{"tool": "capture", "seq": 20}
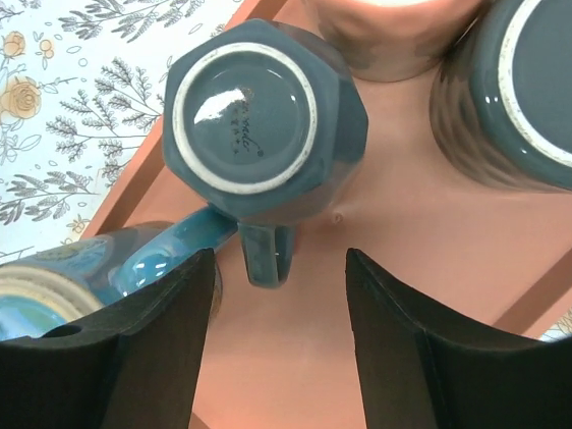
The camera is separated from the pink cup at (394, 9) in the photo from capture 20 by 134 millimeters.
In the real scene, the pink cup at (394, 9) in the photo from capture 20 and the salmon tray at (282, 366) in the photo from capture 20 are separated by 206 millimeters, point to point.
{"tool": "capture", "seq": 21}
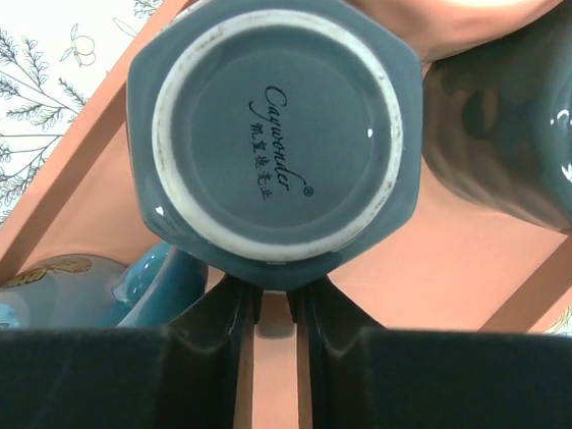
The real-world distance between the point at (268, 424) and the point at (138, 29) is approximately 219 millimeters.
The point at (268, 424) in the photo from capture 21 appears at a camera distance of 226 millimeters.
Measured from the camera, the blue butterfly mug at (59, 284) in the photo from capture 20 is 144 millimeters away.
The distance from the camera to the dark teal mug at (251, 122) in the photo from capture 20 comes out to 123 millimeters.
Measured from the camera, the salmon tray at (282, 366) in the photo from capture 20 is 252 millimeters away.
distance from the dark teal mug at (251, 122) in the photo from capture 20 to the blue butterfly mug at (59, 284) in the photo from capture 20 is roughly 92 millimeters
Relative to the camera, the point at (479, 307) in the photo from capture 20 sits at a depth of 226 millimeters.
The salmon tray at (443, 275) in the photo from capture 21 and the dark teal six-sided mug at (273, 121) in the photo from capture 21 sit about 167 millimeters from each other.
